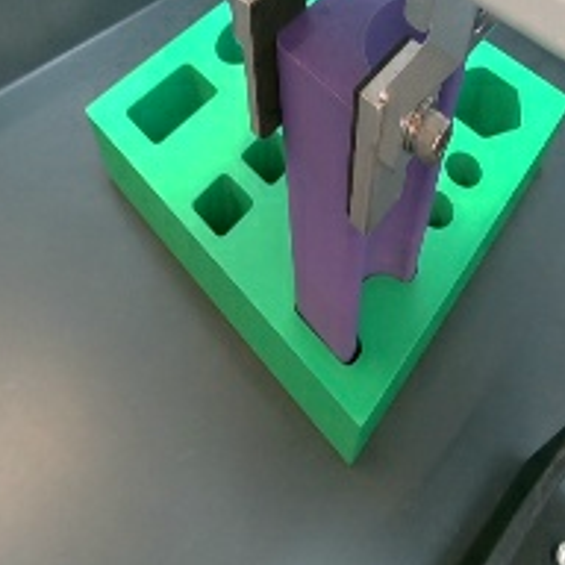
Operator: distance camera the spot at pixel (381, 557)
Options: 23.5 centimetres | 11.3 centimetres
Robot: 23.5 centimetres
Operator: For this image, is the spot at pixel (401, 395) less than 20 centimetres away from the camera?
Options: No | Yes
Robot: No
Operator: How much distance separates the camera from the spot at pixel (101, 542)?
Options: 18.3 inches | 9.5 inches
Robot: 9.5 inches
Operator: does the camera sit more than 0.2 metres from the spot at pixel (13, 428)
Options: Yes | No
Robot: Yes
